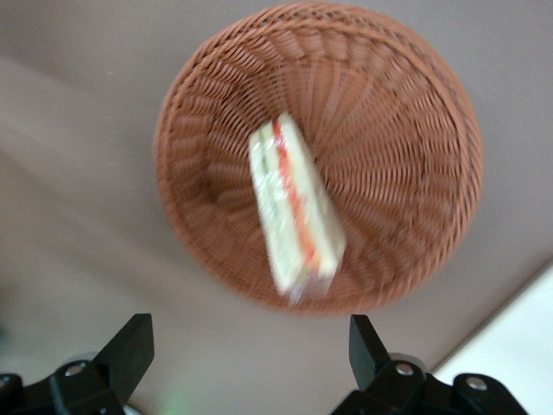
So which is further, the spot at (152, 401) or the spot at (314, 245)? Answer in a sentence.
Of the spot at (152, 401) and the spot at (314, 245), the more remote from the camera is the spot at (152, 401).
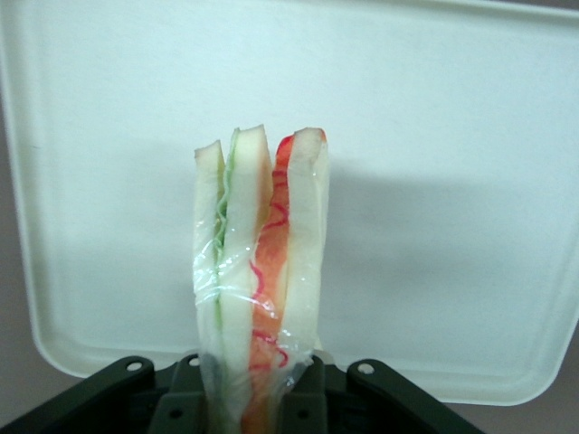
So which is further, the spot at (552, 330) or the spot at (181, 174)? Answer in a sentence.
Of the spot at (552, 330) and the spot at (181, 174), the more remote from the camera is the spot at (552, 330).
